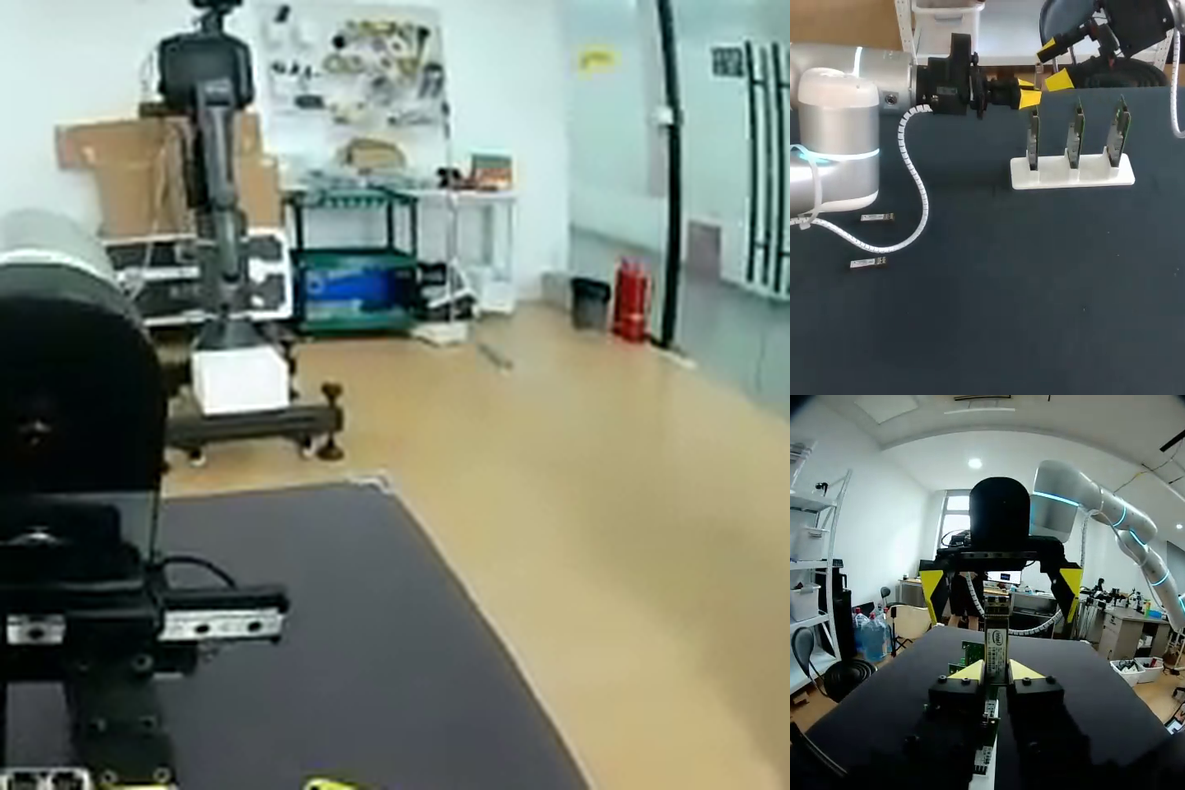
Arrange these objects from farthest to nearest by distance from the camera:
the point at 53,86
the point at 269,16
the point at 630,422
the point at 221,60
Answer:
the point at 269,16
the point at 53,86
the point at 630,422
the point at 221,60

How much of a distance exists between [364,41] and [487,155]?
96.9 cm

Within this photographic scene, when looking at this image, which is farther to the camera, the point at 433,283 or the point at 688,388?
the point at 433,283

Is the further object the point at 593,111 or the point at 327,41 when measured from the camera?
the point at 593,111

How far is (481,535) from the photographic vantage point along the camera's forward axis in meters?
2.212

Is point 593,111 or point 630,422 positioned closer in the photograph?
point 630,422

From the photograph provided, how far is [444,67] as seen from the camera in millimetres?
4280

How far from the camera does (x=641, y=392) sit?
354.8cm

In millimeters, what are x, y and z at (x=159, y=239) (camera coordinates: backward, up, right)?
(-3365, 719, -1027)

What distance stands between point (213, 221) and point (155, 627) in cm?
241.8

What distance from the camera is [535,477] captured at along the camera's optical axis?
261.0cm

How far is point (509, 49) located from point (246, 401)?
3.097m

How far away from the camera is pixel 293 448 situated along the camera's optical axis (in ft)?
8.814

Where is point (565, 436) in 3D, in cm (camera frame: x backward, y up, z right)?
(-295.8, -13.5, 67.0)

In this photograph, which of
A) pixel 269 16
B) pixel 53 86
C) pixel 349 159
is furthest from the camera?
pixel 349 159

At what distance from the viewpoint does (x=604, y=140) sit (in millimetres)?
4503

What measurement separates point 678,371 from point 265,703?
3864mm

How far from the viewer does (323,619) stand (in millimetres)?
532

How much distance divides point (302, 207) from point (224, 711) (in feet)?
12.537

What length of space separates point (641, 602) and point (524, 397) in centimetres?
145.6

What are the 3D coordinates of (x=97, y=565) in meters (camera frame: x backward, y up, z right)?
(-0.184, -0.044, -0.076)

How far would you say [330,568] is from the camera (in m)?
0.597

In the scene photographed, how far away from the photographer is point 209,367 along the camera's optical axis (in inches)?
98.11
